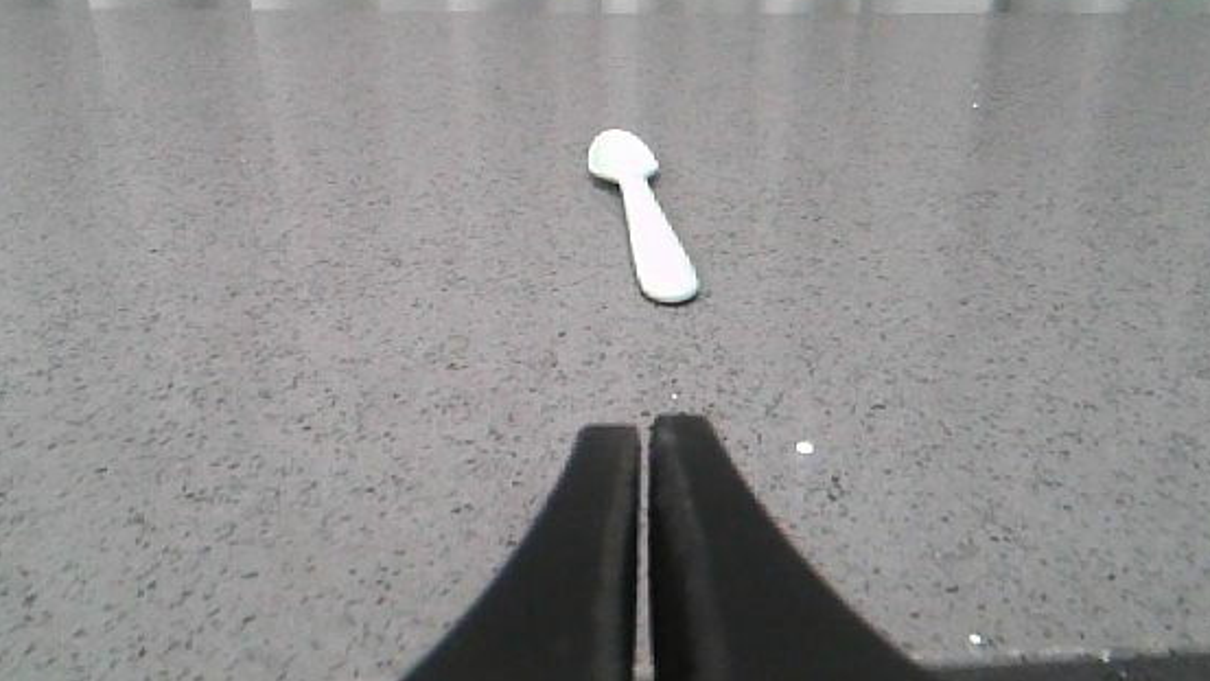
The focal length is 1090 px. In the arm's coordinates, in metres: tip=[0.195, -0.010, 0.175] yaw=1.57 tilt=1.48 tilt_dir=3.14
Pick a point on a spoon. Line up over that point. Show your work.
Spoon: at (646, 215)
Where the gripper would land: below the image
Offset right in the image ≈ 0.013 m
Offset up in the image ≈ 0.313 m
Image right, in the arm's axes = (cos(yaw), sin(yaw)) = (cos(1.57), sin(1.57)) = (0.001, 1.000)
Image up, in the arm's axes = (-sin(yaw), cos(yaw)) = (-1.000, 0.001)
Move = offset right * image right + offset up * image up = 0.013 * (0.001, 1.000) + 0.313 * (-1.000, 0.001) = (-0.313, 0.013) m
New position = tip + move = (0.195, -0.010) + (-0.313, 0.013) = (-0.118, 0.003) m
Distance to move = sqrt((-0.313)^2 + 0.013^2) = 0.313 m
Lined up to begin with (within 0.02 m)? 0.313 >= 0.02, so no
